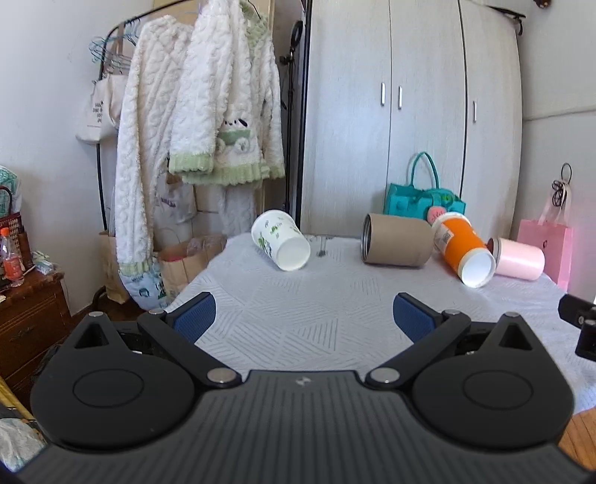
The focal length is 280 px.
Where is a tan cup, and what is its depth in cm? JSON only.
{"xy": [397, 240], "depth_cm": 39.0}
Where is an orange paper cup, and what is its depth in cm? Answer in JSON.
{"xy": [464, 251], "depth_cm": 35.7}
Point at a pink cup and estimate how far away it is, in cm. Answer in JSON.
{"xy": [519, 258], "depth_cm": 35.9}
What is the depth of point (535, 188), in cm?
93.1
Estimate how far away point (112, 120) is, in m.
0.879
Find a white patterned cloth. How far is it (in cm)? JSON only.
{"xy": [298, 317], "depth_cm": 28.0}
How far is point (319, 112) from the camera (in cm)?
103.1
